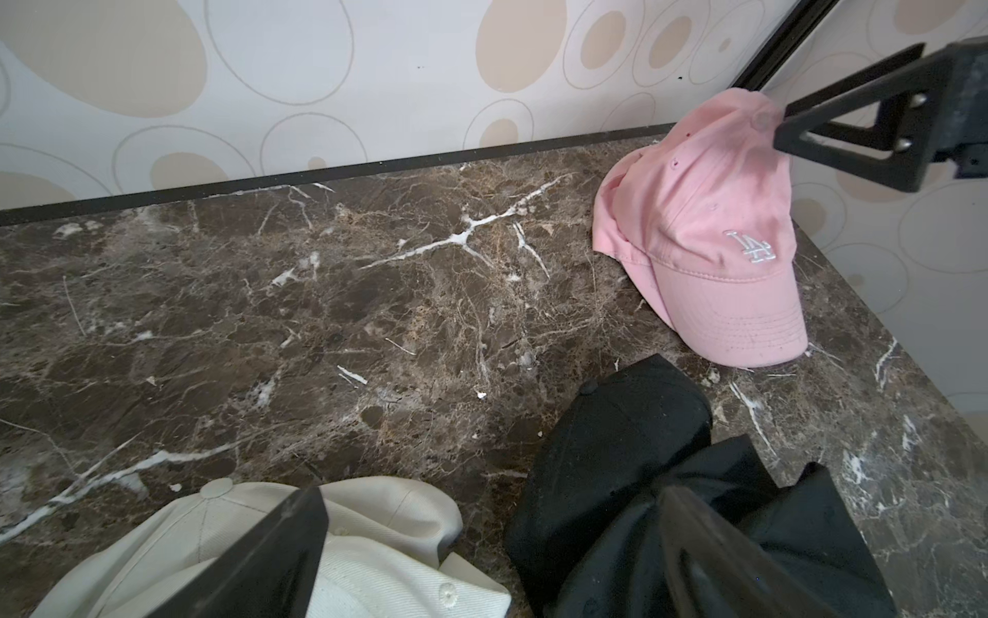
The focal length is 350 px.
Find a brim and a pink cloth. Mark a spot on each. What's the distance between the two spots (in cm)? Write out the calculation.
Brim: at (739, 323), depth ≈ 32.5 cm
Pink cloth: at (691, 207), depth ≈ 31.9 cm
Gap in the image plane ≈ 11.2 cm
Depth gap = 32.5 - 31.9 = 0.6 cm
Distance = sqrt(gap in the image plane^2 + depth gap^2) = sqrt(11.2^2 + 0.6^2) = 11.2 cm
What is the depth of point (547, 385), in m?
0.307
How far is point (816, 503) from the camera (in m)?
0.197
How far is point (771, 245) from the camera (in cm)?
31.8
